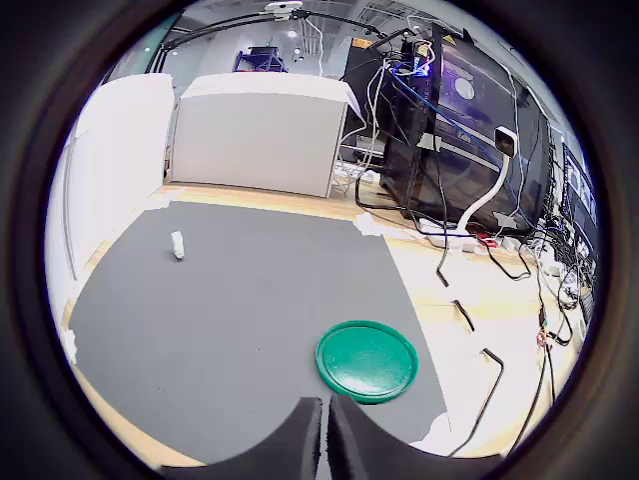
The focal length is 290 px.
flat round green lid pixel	(366, 358)
